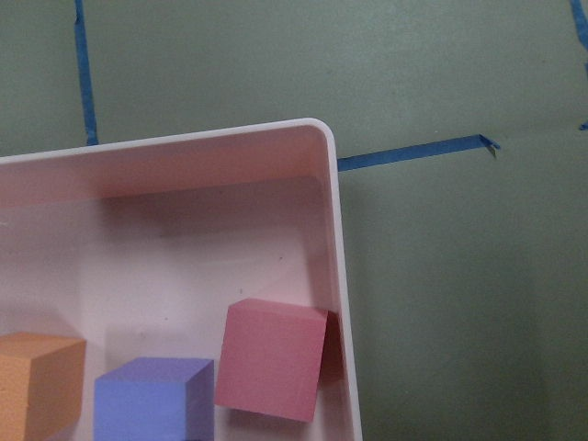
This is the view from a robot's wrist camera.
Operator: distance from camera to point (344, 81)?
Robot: It's 33.8 cm away.
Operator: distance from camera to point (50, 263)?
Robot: It's 34.8 cm away.
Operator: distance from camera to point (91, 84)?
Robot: It's 36.2 cm away.
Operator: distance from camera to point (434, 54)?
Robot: It's 33.3 cm away.
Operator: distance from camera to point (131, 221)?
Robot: It's 34.4 cm away.
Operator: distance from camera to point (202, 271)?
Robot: It's 33.4 cm away.
